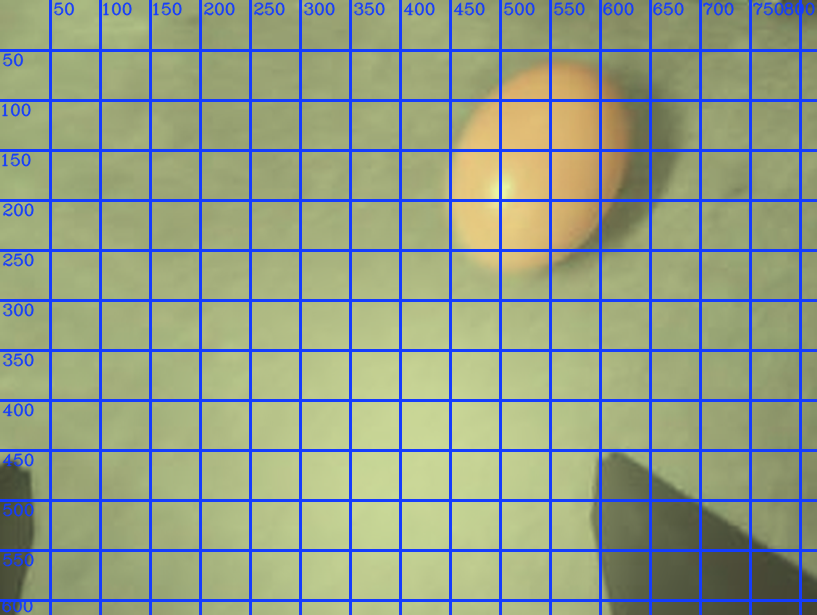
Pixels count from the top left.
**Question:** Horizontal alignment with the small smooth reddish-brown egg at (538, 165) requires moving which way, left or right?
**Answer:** right

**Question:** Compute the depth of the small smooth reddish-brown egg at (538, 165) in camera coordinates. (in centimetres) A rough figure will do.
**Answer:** around 28 centimeters

